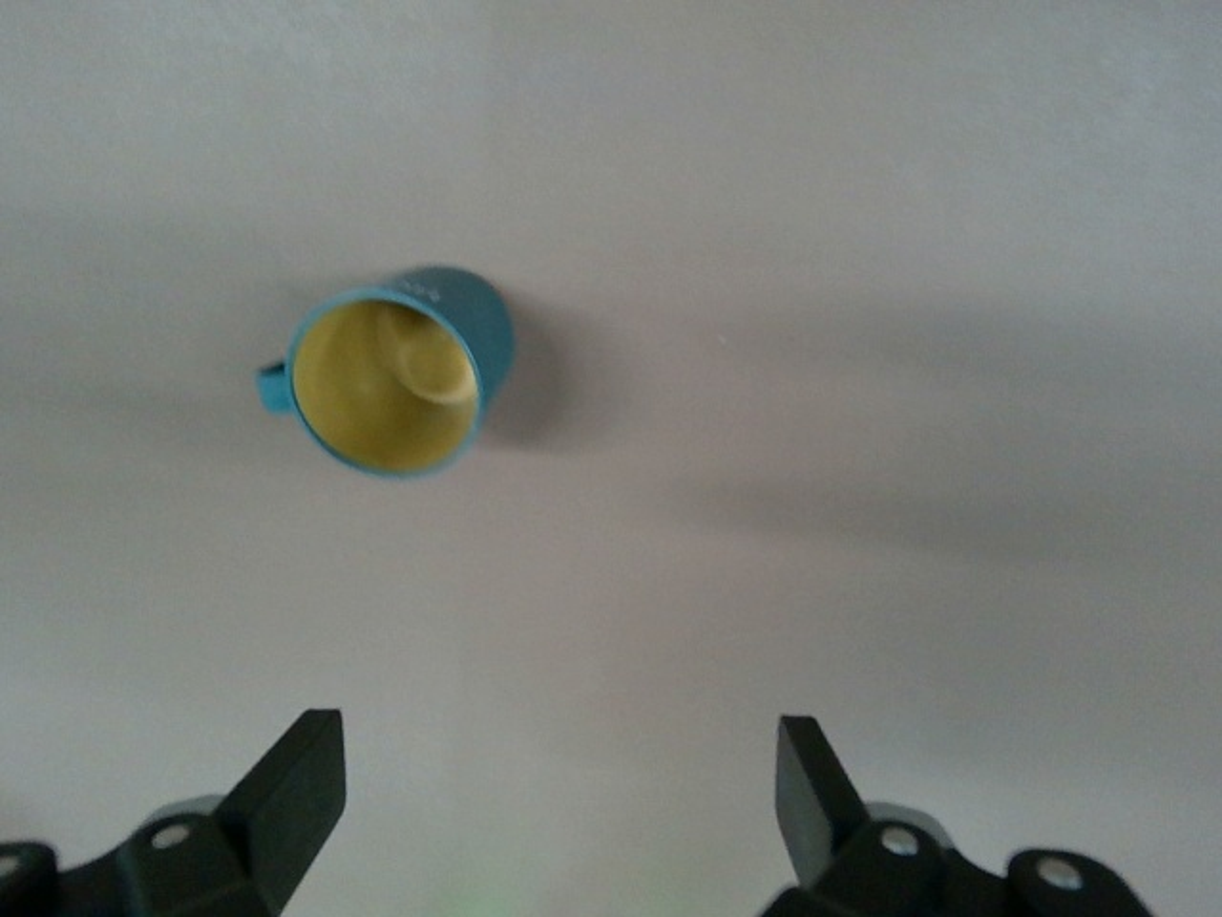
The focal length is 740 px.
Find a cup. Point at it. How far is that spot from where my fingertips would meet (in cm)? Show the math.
Where the fingertips would meet: pixel (567, 730), depth ≈ 16.4 cm
Cup: pixel (392, 373), depth ≈ 40.0 cm
Ahead = object depth - fingertip depth = 40.0 - 16.4 = 23.6 cm
Right of the fingertips ≈ -11.0 cm
Down from the fingertips ≈ -10.7 cm
Total distance = √(ahead² + right² + down²) = √(23.6² + (-11.0)² + (-10.7)²) = 28.2 cm
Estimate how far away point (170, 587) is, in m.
0.468
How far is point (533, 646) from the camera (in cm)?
47.0
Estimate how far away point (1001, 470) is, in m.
0.406
